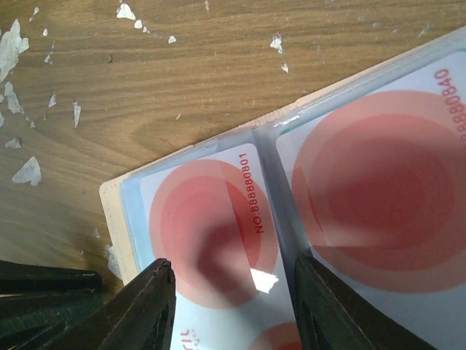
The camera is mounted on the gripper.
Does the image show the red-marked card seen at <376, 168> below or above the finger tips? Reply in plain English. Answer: The red-marked card seen at <376, 168> appears above the finger tips in the image.
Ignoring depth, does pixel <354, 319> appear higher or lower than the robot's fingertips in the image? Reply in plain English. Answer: Pixel <354, 319> is lower in the image.
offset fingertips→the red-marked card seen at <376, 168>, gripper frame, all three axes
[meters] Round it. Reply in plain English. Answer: 0.04 meters right, 0.04 meters up and 0.00 meters forward from the fingertips.
